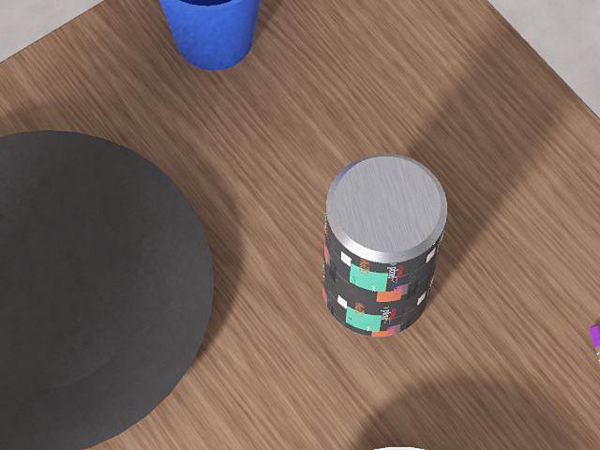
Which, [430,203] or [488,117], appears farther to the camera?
[488,117]

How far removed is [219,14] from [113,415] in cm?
25.0

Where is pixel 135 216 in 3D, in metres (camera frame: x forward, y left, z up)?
(0.900, 0.103, 0.006)

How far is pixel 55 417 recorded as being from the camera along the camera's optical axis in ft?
2.766

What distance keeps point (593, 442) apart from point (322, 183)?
0.233 m

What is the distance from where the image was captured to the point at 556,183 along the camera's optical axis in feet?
3.023

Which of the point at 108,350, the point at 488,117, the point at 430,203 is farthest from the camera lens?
the point at 488,117

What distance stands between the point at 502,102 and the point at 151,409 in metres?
0.308

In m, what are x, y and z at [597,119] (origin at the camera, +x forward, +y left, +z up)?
(0.941, -0.195, 0.069)

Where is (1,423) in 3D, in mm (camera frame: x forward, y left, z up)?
(841, 174, -116)

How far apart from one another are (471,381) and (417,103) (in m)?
0.193

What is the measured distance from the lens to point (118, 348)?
869 millimetres

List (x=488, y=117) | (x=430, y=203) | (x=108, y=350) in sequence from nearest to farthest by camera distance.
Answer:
(x=430, y=203)
(x=108, y=350)
(x=488, y=117)

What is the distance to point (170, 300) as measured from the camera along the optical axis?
0.875 metres

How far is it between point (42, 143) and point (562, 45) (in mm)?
1043

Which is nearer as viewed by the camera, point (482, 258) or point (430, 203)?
point (430, 203)

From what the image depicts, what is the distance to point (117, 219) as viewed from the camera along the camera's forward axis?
0.903 m

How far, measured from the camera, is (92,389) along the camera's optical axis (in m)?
0.854

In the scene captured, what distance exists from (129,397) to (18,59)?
0.838 feet

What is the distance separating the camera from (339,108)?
0.944 metres

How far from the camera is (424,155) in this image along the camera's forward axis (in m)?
0.930

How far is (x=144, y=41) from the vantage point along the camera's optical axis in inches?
37.99

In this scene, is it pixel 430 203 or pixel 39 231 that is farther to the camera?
pixel 39 231
